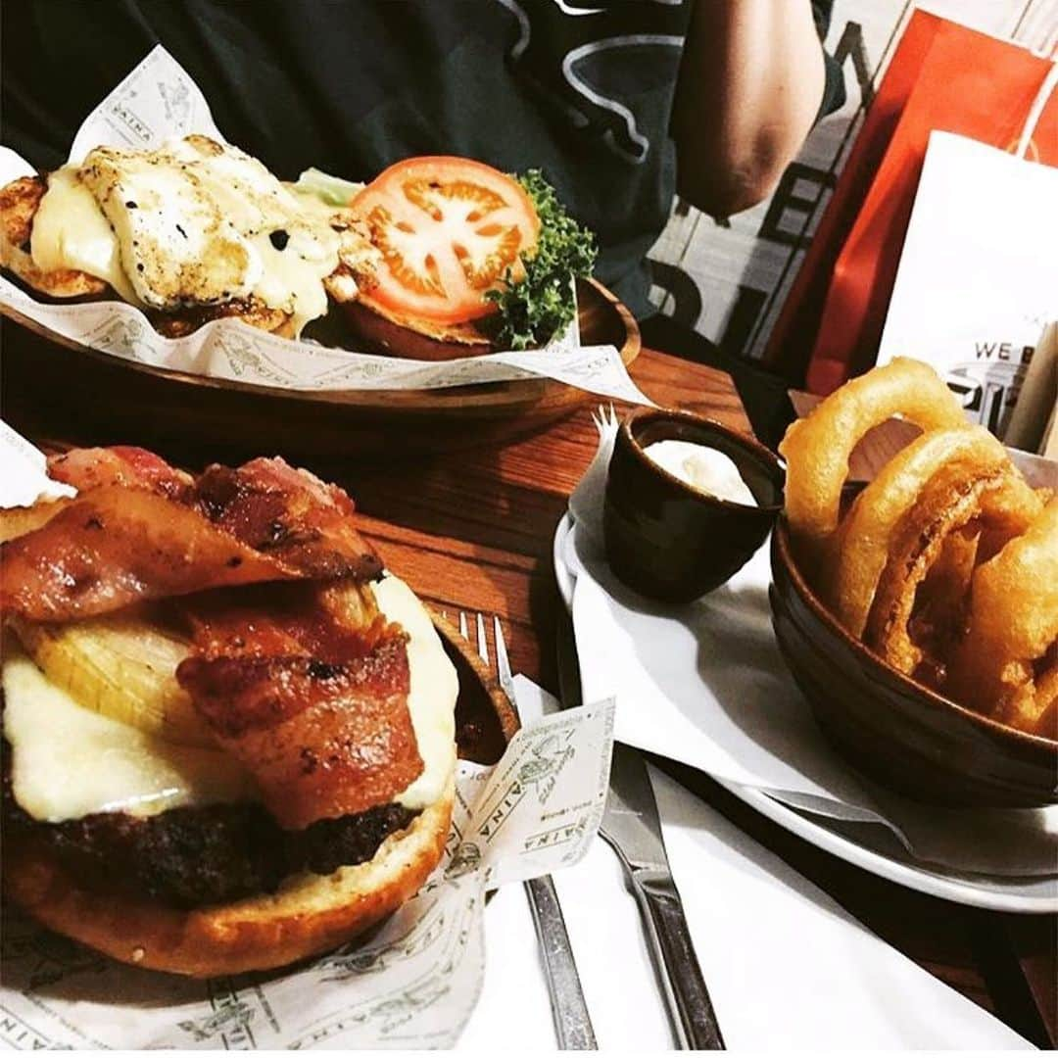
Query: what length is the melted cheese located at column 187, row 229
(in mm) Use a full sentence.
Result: Judging from the image, the melted cheese located at column 187, row 229 is about 116 millimeters long.
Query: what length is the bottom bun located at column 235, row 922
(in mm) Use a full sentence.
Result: Judging from the image, the bottom bun located at column 235, row 922 is about 97 millimeters long.
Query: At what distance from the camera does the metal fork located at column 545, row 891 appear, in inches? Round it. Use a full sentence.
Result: The metal fork located at column 545, row 891 sits 17 inches from the camera.
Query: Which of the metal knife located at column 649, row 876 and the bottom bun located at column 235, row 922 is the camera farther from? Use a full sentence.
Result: For the metal knife located at column 649, row 876 versus the bottom bun located at column 235, row 922, the deeper object is the metal knife.
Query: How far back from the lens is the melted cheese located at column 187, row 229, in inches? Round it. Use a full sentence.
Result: The estimated depth of the melted cheese located at column 187, row 229 from the camera is 23 inches.
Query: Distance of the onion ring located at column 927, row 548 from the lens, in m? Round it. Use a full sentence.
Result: From where the picture was taken, the onion ring located at column 927, row 548 is about 0.49 meters away.
